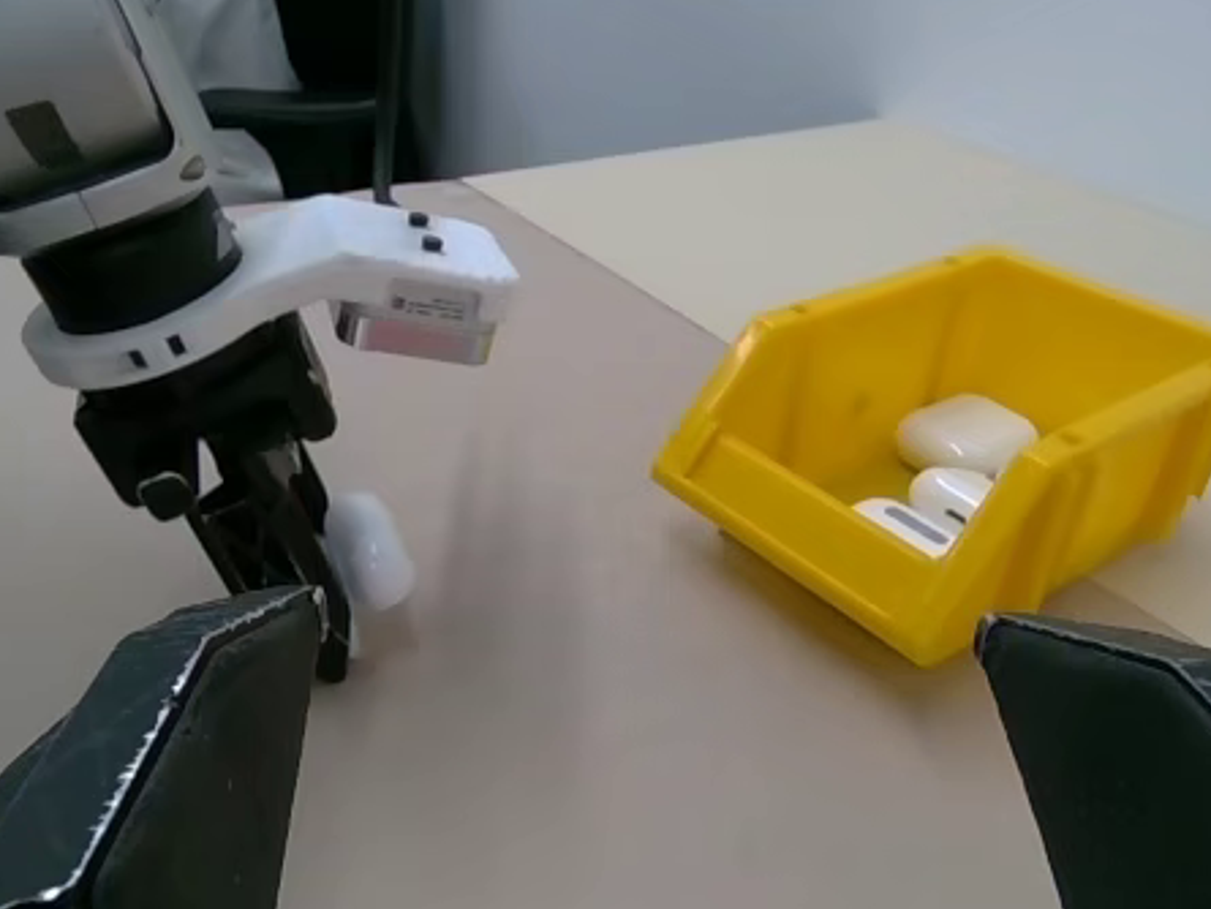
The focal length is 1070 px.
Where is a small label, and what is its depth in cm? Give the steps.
Position in the image: (415, 300)
Edge pixels: (387, 296), (478, 311)
Size in pixels = sqrt((478 - 387)^2 + (311 - 296)^2) = 92 px
True size ≈ 2.3 cm
Depth = focal length * true size / size in pixels = 1070 * 2.3 / 92 = 26.8 cm
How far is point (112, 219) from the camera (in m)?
0.232
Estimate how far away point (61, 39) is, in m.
0.210
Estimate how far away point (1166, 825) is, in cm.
7.3
